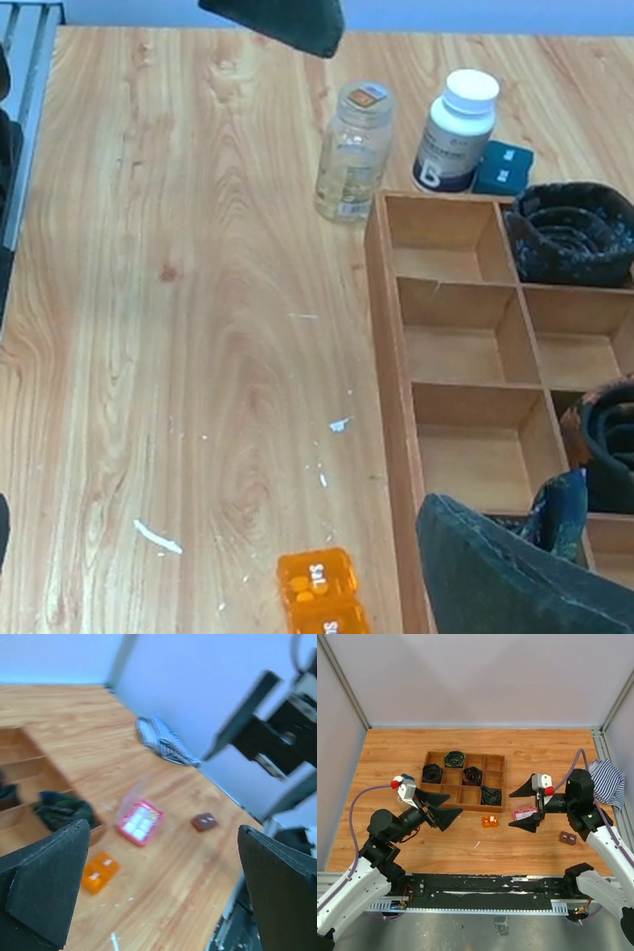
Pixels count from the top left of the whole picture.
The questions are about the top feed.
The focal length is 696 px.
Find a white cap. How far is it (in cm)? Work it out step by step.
Position in the image: (473, 88)
Edges: (444, 91), (499, 91)
Apparent size = 499 - 444 = 55 px
True size ≈ 4.1 cm
Distance = focal length × true size / apparent size = 696 × 4.1 / 55 = 51.9 cm
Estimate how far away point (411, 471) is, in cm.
37.7
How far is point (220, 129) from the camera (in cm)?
61.0
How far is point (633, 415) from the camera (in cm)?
39.4
